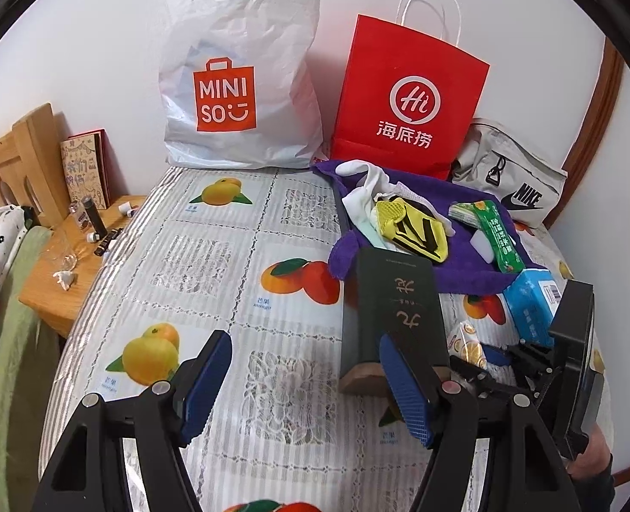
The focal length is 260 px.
Checking: how far is the surface at x=413, y=232 from my camera right now?

0.305 m.

How much distance separates the camera from the surface at x=254, y=412?

0.180 m.

I want to know how far the surface at x=126, y=340 is from the camera.

0.191 m.

